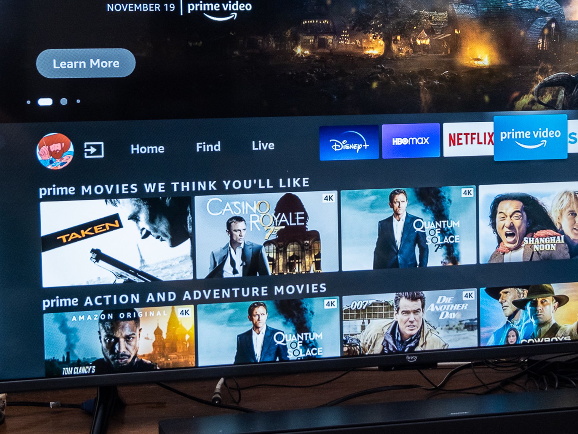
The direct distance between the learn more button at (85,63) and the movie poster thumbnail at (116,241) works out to 0.24 m.
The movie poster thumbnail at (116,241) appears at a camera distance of 1.33 m.
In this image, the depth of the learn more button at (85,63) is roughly 1.32 m.
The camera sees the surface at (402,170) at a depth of 1.38 m.
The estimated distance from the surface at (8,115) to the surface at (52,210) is 0.13 m.
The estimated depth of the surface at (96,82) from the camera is 1.32 m.
